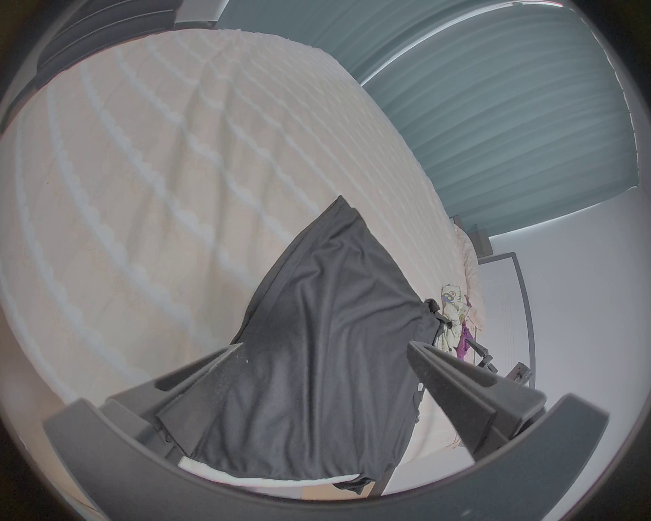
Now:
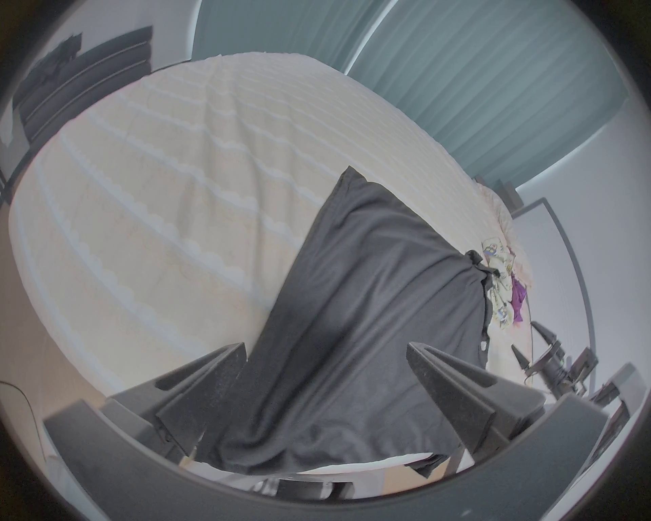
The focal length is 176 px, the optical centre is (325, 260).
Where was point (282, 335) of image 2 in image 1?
hidden
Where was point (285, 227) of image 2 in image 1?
[240, 264]
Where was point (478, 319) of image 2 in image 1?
hidden
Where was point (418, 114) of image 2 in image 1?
[419, 144]
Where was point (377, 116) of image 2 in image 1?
[377, 139]
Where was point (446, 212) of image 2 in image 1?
[415, 256]
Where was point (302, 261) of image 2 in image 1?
[250, 307]
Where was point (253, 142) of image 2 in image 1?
[230, 150]
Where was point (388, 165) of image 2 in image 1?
[371, 199]
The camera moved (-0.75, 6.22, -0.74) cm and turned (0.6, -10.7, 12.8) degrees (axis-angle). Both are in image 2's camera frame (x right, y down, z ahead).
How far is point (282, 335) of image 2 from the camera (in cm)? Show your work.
Same point in image 1: hidden, so can't triangulate
Depth ≈ 14.8 cm
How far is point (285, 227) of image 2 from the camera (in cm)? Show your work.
Same point in image 1: (240, 264)
Lens distortion: small
With the camera's turn undone = (240, 264) rotated by (-0.6, 10.7, -12.8) degrees = (280, 280)
Parallax in y = 280 − 227 = 53 px
Pixels from centre = 280 − 260 = 20 px
Depth = (focal length × move down − pixels from centre × move ahead) / parallax = (176 × 6.22 − 20 × (-0.74)) / 53 = (1094.72 − (-14.8)) / 53 = 1109.52 / 53 = 20.9 cm
